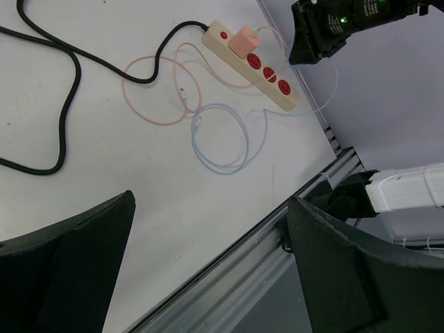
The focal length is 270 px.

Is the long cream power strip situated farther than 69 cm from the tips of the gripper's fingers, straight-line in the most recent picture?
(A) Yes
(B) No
(B)
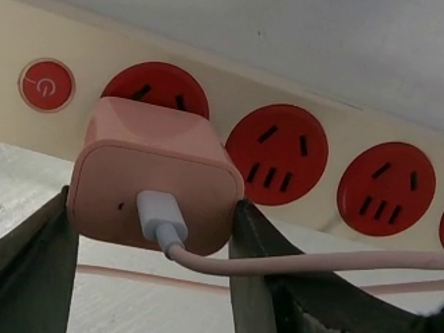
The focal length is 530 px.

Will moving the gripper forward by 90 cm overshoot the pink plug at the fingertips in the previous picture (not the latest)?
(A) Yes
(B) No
(A)
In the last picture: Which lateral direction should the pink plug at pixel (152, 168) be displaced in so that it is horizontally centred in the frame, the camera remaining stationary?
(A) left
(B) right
(B)
